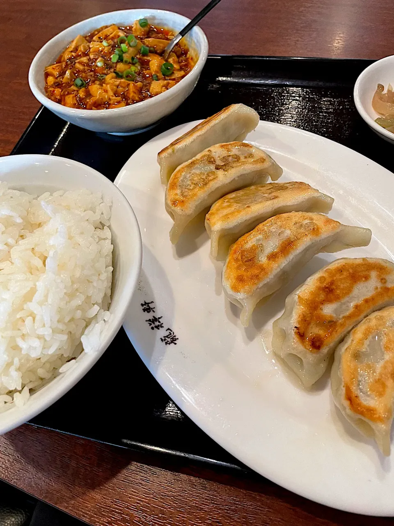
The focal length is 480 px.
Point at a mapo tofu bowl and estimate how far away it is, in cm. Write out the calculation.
Position in the image: (118, 70)
Opposite edges: (30, 88), (207, 51)
Apparent size = √((207 - 30)² + (88 - 51)²) = 181 px
Actual size ≈ 13.5 cm
Distance from the camera = focal length · actual size / apparent size = 480 · 13.5 / 181 = 35.8 cm
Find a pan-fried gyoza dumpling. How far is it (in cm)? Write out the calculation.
Position in the image: (281, 254)
Opposite edges: (223, 287), (368, 229)
Apparent size = √((368 - 223)² + (287 - 229)²) = 156 px
Actual size ≈ 8.8 cm
Distance from the camera = focal length · actual size / apparent size = 480 · 8.8 / 156 = 27.1 cm
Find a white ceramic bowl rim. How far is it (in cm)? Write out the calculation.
Position in the image: (124, 109)
Opposite edges: (30, 86), (206, 41)
Apparent size = √((206 - 30)² + (86 - 41)²) = 182 px
Actual size ≈ 13.0 cm
Distance from the camera = focal length · actual size / apparent size = 480 · 13.0 / 182 = 34.3 cm
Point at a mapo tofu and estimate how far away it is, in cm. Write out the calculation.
Position in the image: (116, 67)
Opposite edges: (46, 84), (188, 51)
Apparent size = √((188 - 46)² + (84 - 51)²) = 146 px
Actual size ≈ 11.1 cm
Distance from the camera = focal length · actual size / apparent size = 480 · 11.1 / 146 = 36.5 cm
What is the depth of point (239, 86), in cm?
39.2
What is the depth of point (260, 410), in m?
0.25
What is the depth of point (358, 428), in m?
0.23
